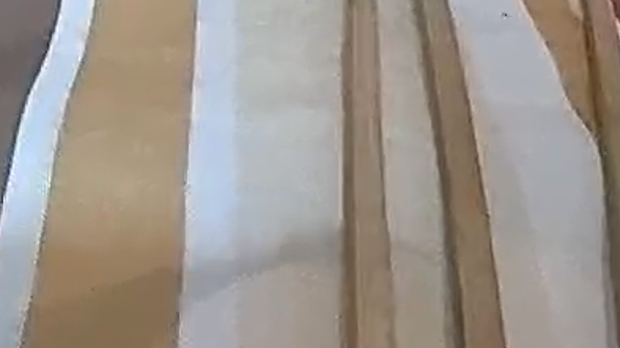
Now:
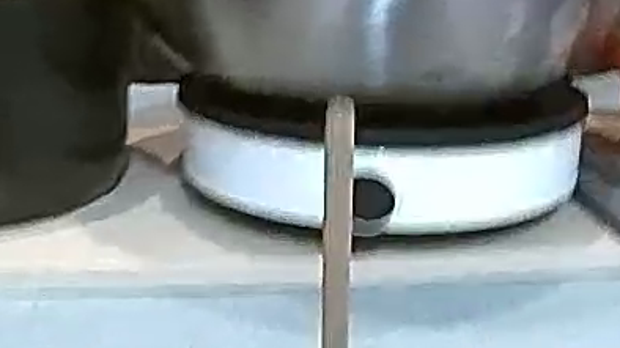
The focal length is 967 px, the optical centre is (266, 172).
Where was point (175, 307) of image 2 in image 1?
out of view
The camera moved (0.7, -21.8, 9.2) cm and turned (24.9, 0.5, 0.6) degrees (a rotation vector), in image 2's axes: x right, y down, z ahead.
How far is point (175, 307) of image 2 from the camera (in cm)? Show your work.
Same point in image 1: out of view, so can't triangulate
Estimated depth ≈ 50.0 cm
